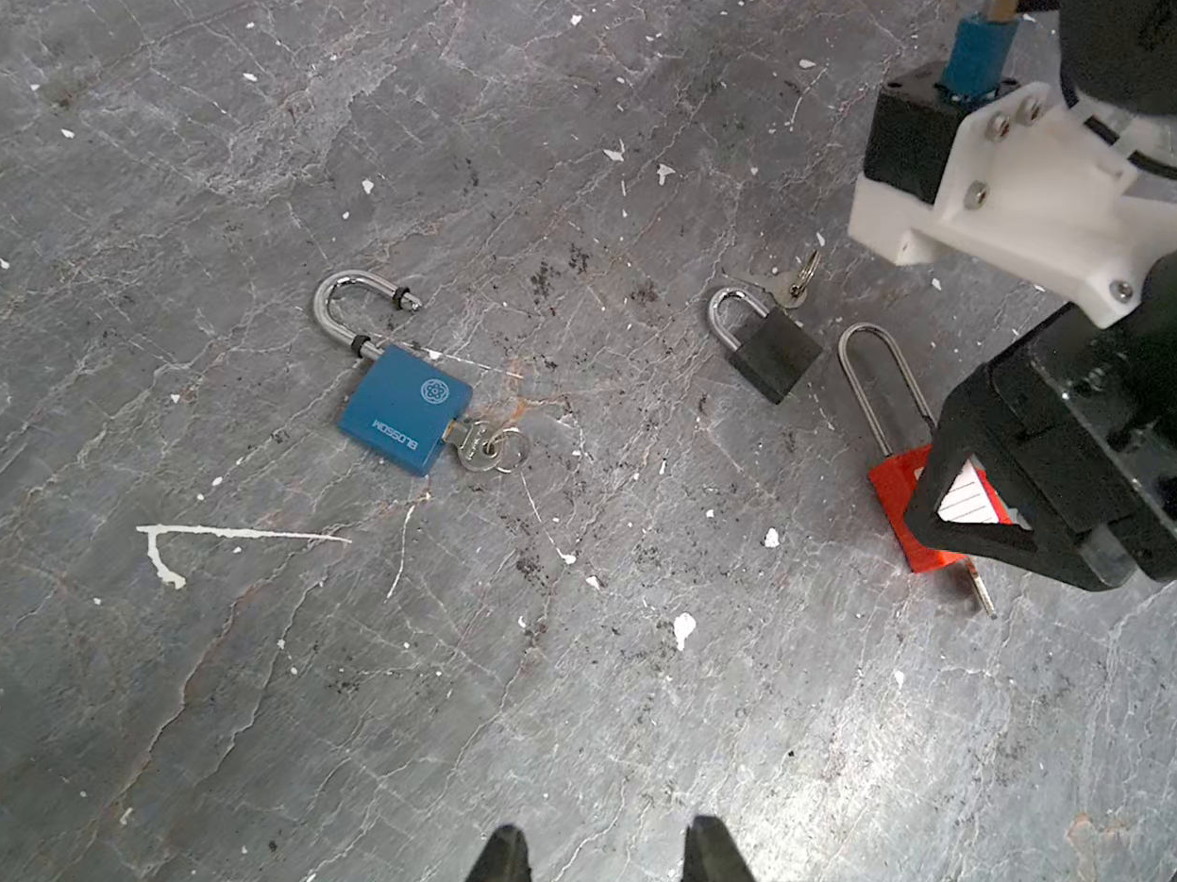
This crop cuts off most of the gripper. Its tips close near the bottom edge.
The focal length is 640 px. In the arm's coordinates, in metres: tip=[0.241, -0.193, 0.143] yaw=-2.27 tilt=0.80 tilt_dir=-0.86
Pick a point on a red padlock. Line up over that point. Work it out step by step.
Red padlock: at (970, 505)
Where the gripper would land: (540, 795)
Gap right in the image ≈ 0.159 m
Gap up in the image ≈ 0.095 m
Image right, in the arm's axes = (cos(yaw), sin(yaw)) = (cos(-2.27), sin(-2.27)) = (-0.644, -0.765)
Image up, in the arm's axes = (-sin(yaw), cos(yaw)) = (0.765, -0.644)
Move = gap right * image right + gap up * image up = 0.159 * (-0.644, -0.765) + 0.095 * (0.765, -0.644) = (-0.030, -0.183) m
New position = tip + move = (0.241, -0.193) + (-0.030, -0.183) = (0.211, -0.376) m
Distance to move = sqrt((-0.030)^2 + (-0.183)^2) = 0.185 m
Already lined up (within 0.02 m)? 0.185 >= 0.02, so no
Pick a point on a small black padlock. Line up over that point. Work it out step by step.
Small black padlock: at (775, 352)
Where the gripper would land: (540, 795)
Gap right in the image ≈ 0.094 m
Gap up in the image ≈ 0.161 m
Image right, in the arm's axes = (cos(yaw), sin(yaw)) = (cos(-2.27), sin(-2.27)) = (-0.644, -0.765)
Image up, in the arm's axes = (-sin(yaw), cos(yaw)) = (0.765, -0.644)
Move = gap right * image right + gap up * image up = 0.094 * (-0.644, -0.765) + 0.161 * (0.765, -0.644) = (0.063, -0.176) m
New position = tip + move = (0.241, -0.193) + (0.063, -0.176) = (0.304, -0.369) m
Distance to move = sqrt(0.063^2 + (-0.176)^2) = 0.187 m
Already lined up (within 0.02 m)? 0.187 >= 0.02, so no
